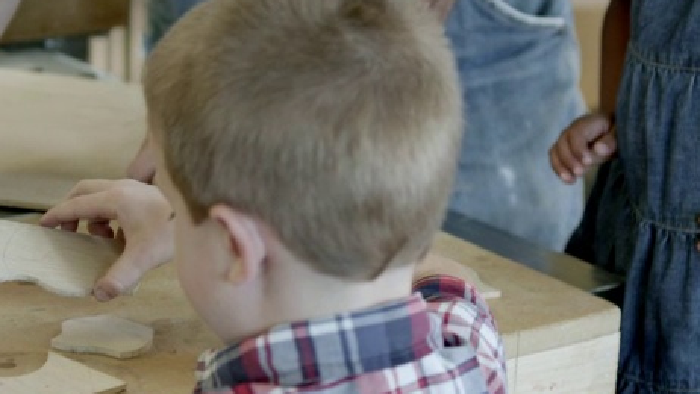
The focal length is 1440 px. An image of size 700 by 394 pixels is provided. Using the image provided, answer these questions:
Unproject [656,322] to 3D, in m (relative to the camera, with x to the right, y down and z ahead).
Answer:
(0.31, 0.13, 1.47)

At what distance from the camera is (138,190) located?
1.31 meters

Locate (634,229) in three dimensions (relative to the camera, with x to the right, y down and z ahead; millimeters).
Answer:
(303, 35, 1534)

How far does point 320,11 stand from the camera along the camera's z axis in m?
0.88

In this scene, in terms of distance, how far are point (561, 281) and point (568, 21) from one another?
0.71 m

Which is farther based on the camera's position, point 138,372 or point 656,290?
point 656,290

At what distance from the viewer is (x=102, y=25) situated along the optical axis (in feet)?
10.0

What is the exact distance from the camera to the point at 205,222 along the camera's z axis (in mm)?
913

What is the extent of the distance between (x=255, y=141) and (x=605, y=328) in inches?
20.8

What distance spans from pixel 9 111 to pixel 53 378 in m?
0.97

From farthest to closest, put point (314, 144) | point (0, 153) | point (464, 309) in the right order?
point (0, 153), point (464, 309), point (314, 144)

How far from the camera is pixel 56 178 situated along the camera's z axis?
66.2 inches

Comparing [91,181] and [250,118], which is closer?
[250,118]

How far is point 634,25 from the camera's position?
1535mm

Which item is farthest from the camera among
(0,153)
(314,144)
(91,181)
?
(0,153)

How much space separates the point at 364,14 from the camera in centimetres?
88

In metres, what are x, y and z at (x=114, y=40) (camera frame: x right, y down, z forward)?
(-0.57, -0.38, 3.52)

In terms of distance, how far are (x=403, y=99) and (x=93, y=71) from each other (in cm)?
185

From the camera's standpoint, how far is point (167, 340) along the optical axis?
1183 millimetres

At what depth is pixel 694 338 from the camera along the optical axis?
1446mm

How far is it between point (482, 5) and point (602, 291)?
573mm

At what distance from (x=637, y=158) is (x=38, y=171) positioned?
0.69 metres

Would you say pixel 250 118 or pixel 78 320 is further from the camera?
pixel 78 320
